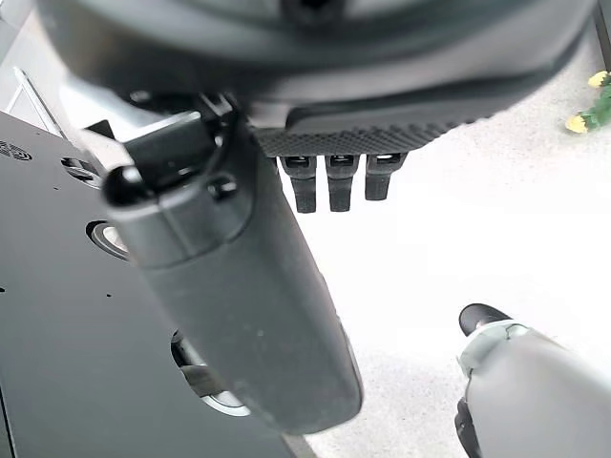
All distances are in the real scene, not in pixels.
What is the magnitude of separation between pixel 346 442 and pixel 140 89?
0.592 m

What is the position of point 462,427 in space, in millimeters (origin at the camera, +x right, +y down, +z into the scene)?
(107, 130, 195)

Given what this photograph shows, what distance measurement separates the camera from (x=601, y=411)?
11.2 centimetres

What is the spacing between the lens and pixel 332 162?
140 millimetres

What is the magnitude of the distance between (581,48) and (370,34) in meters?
0.677

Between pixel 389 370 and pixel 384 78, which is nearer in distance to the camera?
pixel 384 78

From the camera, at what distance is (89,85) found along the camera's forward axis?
0.152 ft

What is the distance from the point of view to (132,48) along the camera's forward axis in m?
0.041

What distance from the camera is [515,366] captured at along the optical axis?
0.178m

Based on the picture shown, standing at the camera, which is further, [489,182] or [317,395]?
[489,182]

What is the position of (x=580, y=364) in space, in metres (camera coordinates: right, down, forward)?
(0.143, 0.067, 0.147)

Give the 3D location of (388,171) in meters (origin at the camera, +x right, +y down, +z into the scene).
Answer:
(0.042, -0.033, 0.145)

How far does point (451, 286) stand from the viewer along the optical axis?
18.91 inches

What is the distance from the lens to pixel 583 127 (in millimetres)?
426

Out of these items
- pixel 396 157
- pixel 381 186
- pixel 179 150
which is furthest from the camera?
pixel 381 186

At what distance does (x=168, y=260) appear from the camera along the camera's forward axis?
4.8 centimetres

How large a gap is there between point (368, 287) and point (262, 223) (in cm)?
50.5

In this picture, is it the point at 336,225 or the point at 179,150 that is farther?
the point at 336,225

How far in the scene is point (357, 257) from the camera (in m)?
0.550

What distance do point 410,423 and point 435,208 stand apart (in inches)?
14.17

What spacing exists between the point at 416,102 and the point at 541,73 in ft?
0.067

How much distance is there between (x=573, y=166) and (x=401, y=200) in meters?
0.259

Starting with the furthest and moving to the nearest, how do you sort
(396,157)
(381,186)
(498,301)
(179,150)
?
(498,301), (381,186), (396,157), (179,150)
